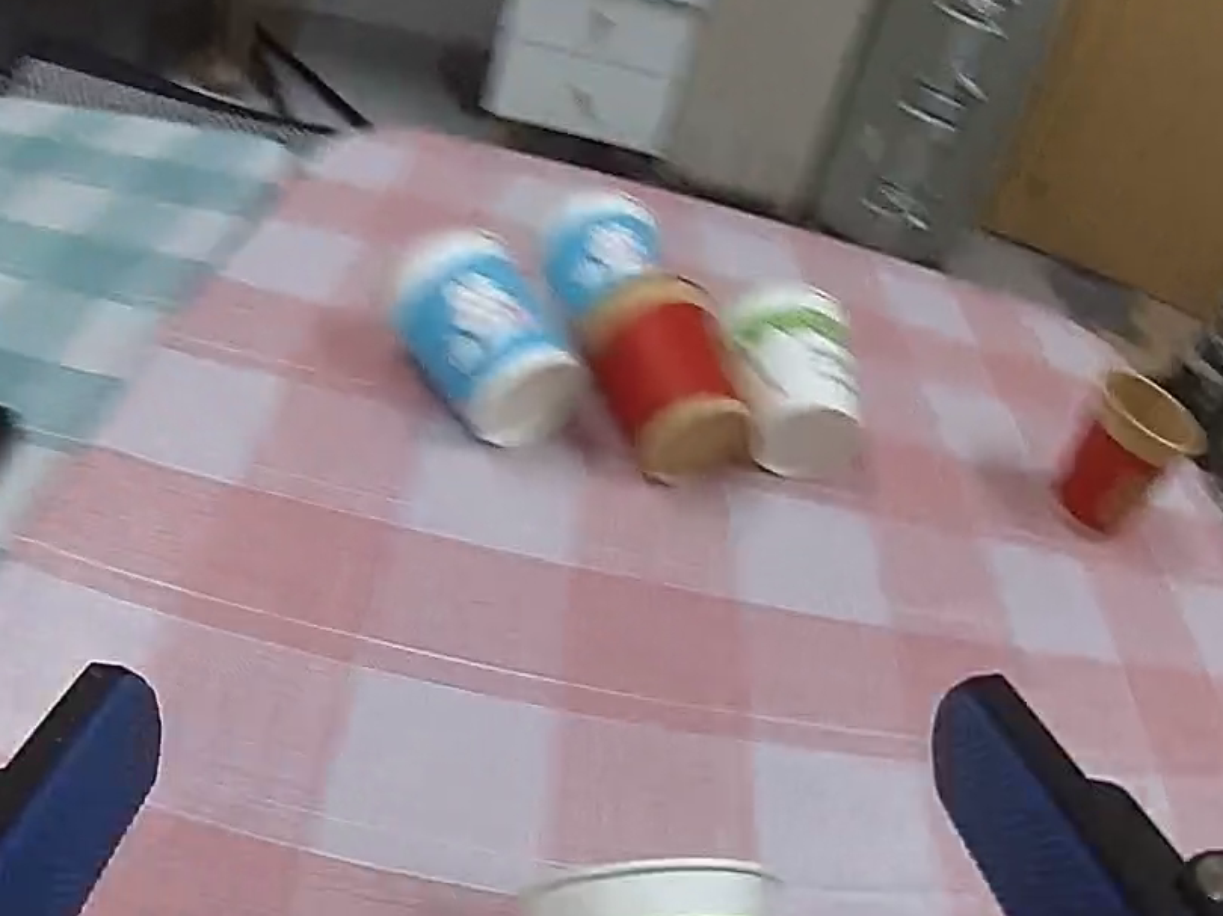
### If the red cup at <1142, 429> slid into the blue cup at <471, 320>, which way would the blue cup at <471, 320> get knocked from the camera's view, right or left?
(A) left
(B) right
(A) left

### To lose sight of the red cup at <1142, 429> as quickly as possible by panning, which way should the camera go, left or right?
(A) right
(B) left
(B) left

